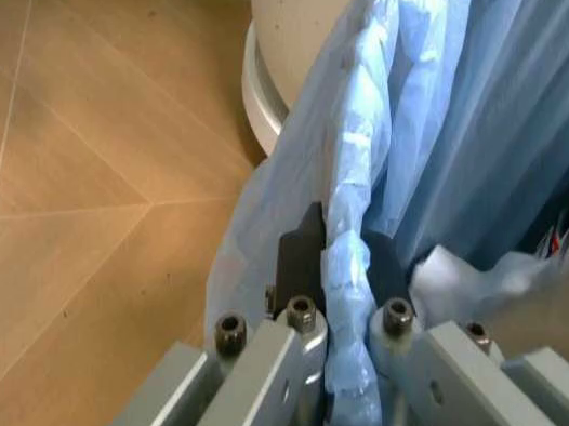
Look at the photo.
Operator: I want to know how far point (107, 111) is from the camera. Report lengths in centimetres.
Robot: 56.7 centimetres from the camera.
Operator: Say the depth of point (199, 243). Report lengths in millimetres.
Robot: 498 millimetres, roughly.
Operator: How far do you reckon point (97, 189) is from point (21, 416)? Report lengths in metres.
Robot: Approximately 0.227 metres.
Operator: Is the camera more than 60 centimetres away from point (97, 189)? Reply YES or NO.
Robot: NO
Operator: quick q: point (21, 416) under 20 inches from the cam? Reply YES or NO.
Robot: YES
